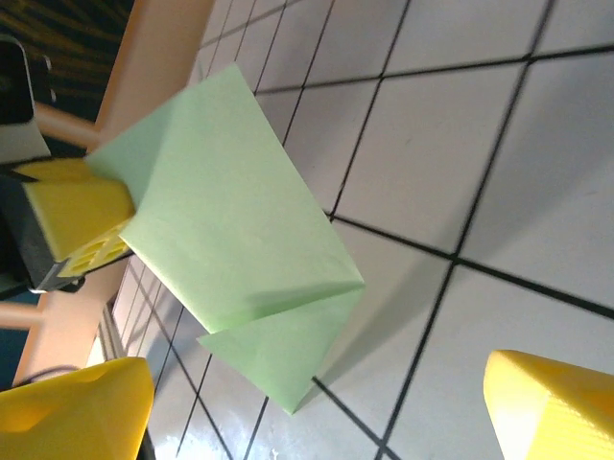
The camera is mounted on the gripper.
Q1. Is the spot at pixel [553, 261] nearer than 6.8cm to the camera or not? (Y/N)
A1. N.

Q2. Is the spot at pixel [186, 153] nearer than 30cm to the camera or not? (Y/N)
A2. Y.

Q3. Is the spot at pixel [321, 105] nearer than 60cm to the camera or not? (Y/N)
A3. Y.

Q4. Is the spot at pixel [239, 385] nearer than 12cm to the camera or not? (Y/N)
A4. N.

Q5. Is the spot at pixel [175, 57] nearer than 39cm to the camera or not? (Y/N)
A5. N.

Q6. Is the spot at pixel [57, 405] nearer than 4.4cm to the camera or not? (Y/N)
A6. N.

